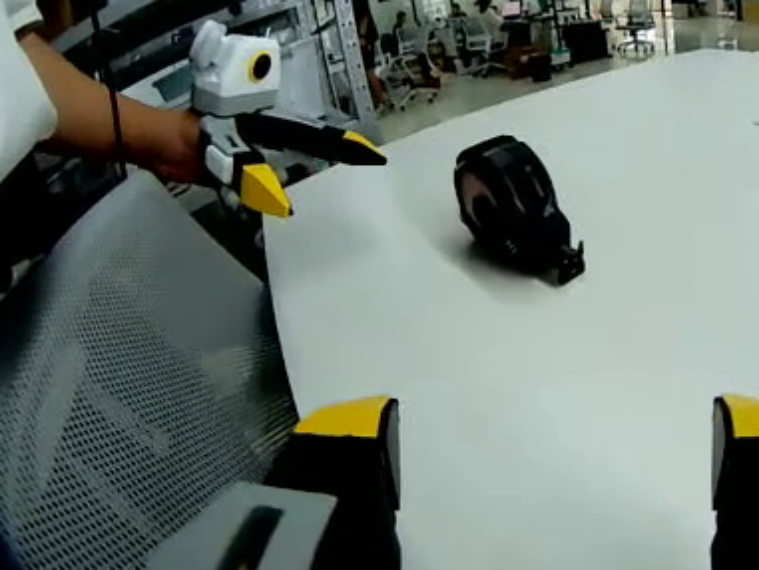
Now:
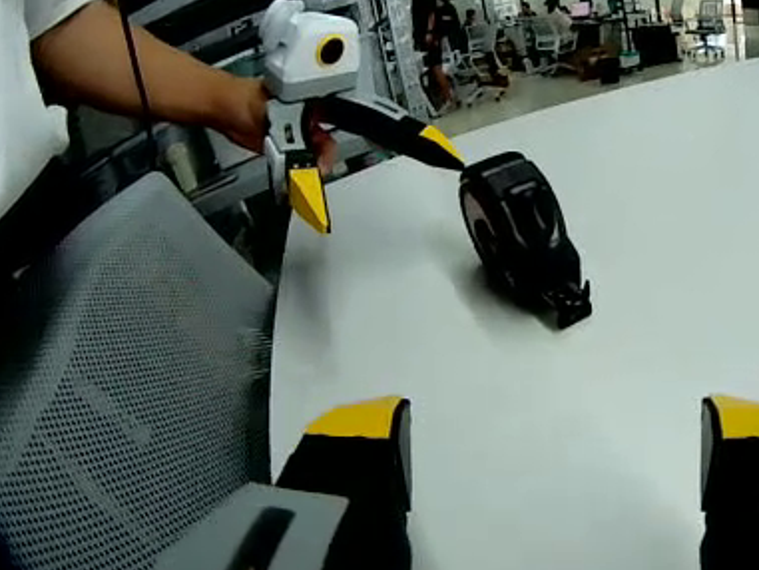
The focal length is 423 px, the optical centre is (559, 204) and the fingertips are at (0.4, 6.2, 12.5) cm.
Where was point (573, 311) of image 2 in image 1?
[572, 267]
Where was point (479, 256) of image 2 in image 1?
[472, 232]
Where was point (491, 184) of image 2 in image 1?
[493, 161]
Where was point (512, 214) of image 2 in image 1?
[514, 186]
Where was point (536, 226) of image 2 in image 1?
[536, 195]
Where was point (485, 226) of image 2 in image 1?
[485, 200]
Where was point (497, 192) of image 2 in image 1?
[499, 168]
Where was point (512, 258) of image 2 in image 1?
[512, 227]
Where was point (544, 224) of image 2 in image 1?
[543, 193]
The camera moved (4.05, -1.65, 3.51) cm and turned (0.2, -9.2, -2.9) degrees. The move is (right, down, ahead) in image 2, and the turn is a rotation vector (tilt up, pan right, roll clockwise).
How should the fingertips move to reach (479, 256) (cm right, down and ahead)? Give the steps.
Match in image 1: (472, 232)
Lens distortion: small
Without the rotation = (472, 232) rotated by (-0.2, 9.2, 2.9) degrees = (540, 230)
Shift in x = 540 - 479 = 61 px
Pixels from centre = 540 - 559 = -19 px
Depth = (focal length * move right - pixels from centre * move ahead) / shift = (423 * 4.05 - (-19) * 3.51) / 61 = (1713.15 - (-66.69)) / 61 = 1779.84 / 61 = 29.2 cm
Right of the camera = (x - centre x) * depth / focal length = (479 - 559) * 29.2 / 423 = -5.5 cm
Down from the camera = (y - centre y) * depth / focal length = (256 - 204) * 29.2 / 423 = 3.6 cm
Offset = (right, down, depth) - fingertips = (-5.5, 3.6, 29.2) - (0.4, 6.2, 12.5) = (-5.9, -2.6, 16.7) cm
Would the fingertips close on that exact spot? no
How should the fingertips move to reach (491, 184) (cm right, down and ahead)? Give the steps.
Match in image 1: (493, 161)
Lens distortion: small
Without the rotation = (493, 161) rotated by (-0.2, 9.2, 2.9) degrees = (564, 161)
Shift in x = 564 - 491 = 73 px
Pixels from centre = 564 - 559 = 5 px
Depth = (focal length * move right - pixels from centre * move ahead) / shift = (423 * 4.05 - 5 * 3.51) / 73 = (1713.15 - 17.55) / 73 = 1695.6 / 73 = 23.2 cm
Right of the camera = (x - centre x) * depth / focal length = (491 - 559) * 23.2 / 423 = -3.7 cm
Down from the camera = (y - centre y) * depth / focal length = (184 - 204) * 23.2 / 423 = -1.1 cm
Offset = (right, down, depth) - fingertips = (-3.7, -1.1, 23.2) - (0.4, 6.2, 12.5) = (-4.1, -7.3, 10.7) cm
Would the fingertips close on that exact spot? no
